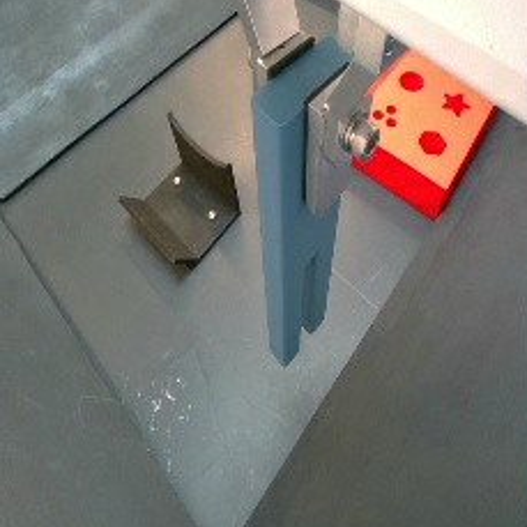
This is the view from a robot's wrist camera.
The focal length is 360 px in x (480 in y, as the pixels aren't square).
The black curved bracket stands 0.055 m high.
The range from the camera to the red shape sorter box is 0.472 m.
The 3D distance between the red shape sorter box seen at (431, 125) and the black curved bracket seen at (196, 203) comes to 0.326 m.
